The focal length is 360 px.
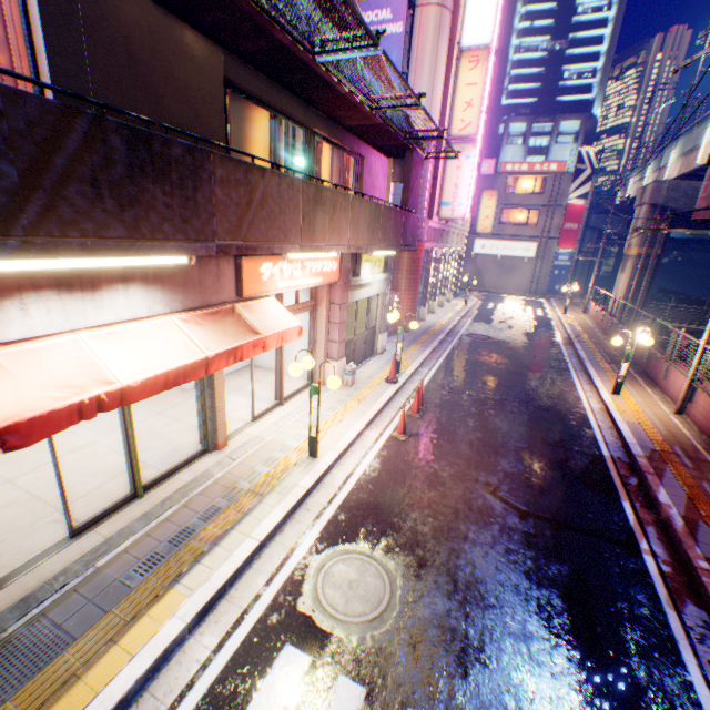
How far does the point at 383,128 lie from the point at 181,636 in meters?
10.9

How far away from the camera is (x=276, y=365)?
31.1 feet

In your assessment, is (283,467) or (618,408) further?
(618,408)

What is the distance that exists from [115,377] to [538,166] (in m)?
41.3

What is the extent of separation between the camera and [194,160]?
4086 mm

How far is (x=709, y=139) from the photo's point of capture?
59.8ft

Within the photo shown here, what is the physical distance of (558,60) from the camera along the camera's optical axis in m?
53.2

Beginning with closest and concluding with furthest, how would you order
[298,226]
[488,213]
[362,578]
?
[362,578] → [298,226] → [488,213]

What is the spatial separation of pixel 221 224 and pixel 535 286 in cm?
3908

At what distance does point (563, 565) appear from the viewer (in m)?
5.68

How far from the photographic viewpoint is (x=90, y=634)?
4.09 metres

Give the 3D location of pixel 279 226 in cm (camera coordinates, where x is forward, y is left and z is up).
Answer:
(570, 122, 206)

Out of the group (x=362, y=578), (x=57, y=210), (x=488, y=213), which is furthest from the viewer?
(x=488, y=213)

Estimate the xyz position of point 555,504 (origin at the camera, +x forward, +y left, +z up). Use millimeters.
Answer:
(7039, -3970, -2959)

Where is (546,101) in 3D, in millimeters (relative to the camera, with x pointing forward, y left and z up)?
(55094, -29699, 39340)

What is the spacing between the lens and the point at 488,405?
441 inches

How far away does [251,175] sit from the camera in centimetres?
494

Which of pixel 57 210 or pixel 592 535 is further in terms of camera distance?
pixel 592 535

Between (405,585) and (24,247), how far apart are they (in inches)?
232

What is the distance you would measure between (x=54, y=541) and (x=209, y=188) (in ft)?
18.2

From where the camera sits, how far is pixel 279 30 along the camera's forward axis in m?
5.12

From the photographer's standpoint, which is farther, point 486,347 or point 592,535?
point 486,347

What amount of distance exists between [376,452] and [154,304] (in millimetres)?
5559
